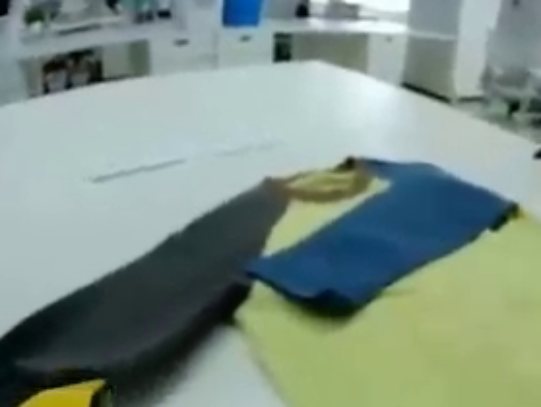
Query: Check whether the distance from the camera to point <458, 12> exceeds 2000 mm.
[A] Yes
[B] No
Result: A
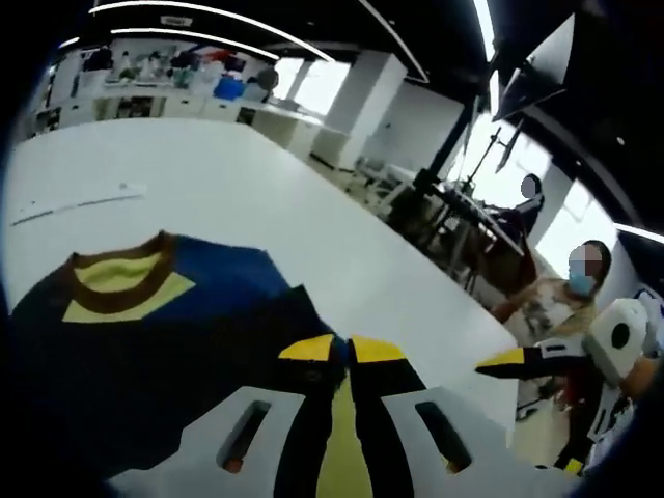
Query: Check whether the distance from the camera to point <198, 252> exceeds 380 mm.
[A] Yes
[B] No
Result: B
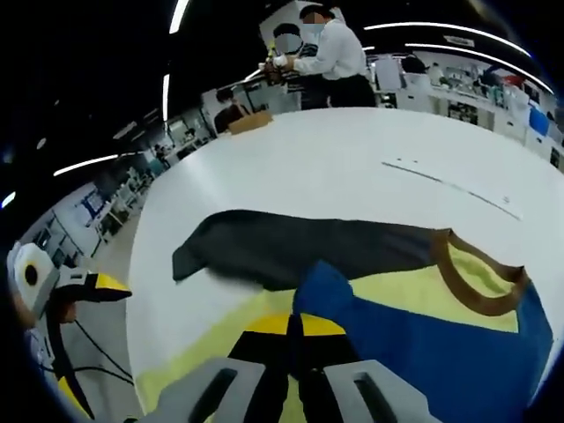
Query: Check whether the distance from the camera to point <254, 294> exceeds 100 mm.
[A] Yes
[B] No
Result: A
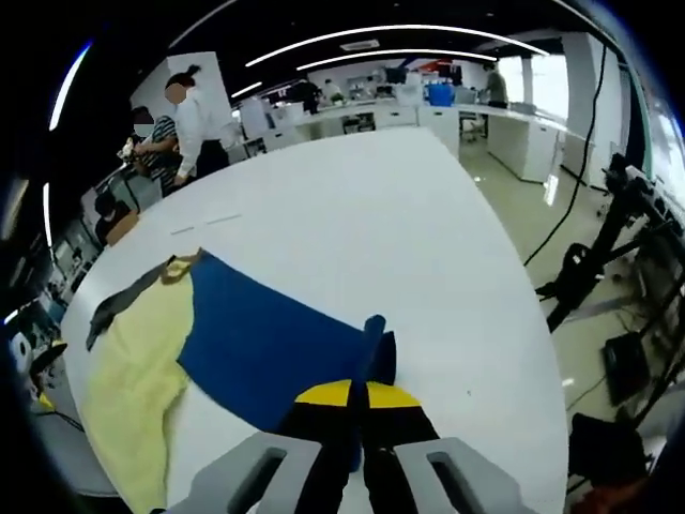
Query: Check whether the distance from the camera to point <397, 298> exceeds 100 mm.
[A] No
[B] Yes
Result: B
